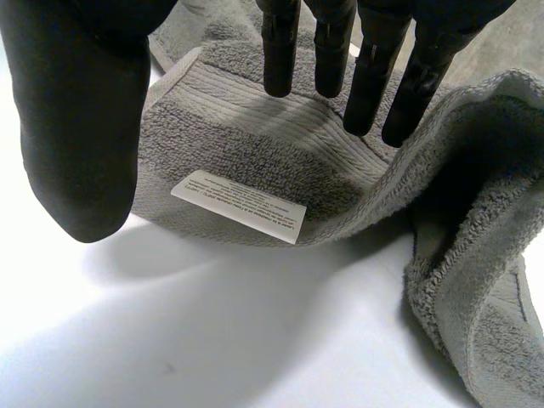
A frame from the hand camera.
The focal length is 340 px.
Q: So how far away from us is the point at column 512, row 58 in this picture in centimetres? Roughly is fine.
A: 55
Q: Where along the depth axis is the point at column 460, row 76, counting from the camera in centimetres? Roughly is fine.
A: 61
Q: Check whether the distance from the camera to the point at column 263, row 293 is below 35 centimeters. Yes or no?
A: Yes
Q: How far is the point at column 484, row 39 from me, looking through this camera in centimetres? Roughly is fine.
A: 57
